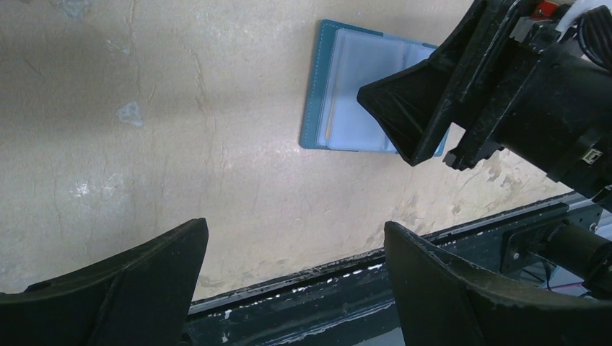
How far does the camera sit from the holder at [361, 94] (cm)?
24.0cm
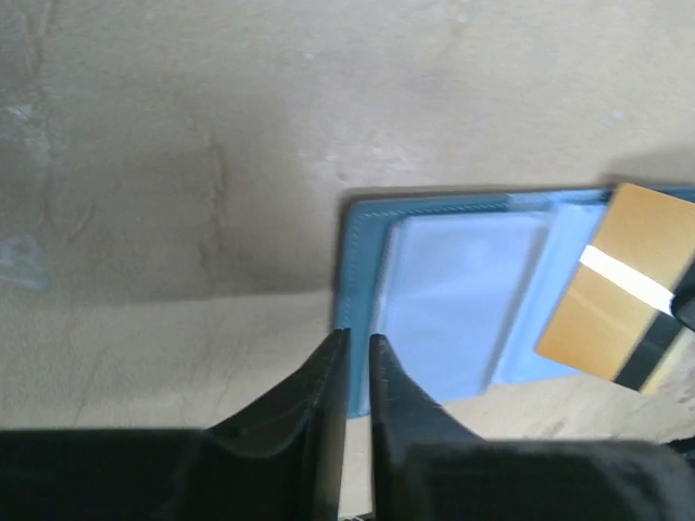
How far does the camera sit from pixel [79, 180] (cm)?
12.2cm
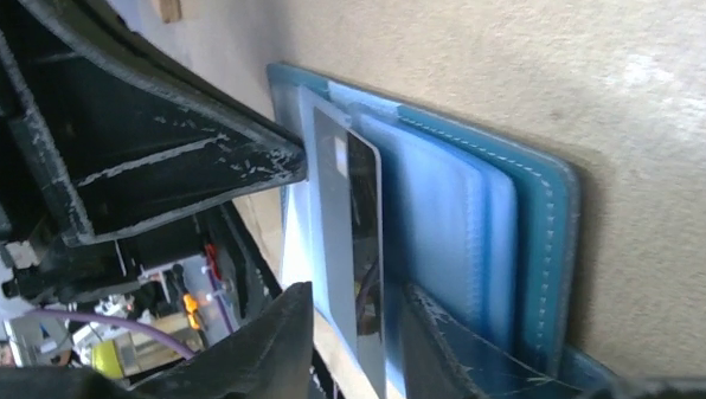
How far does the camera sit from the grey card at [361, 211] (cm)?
14.8cm
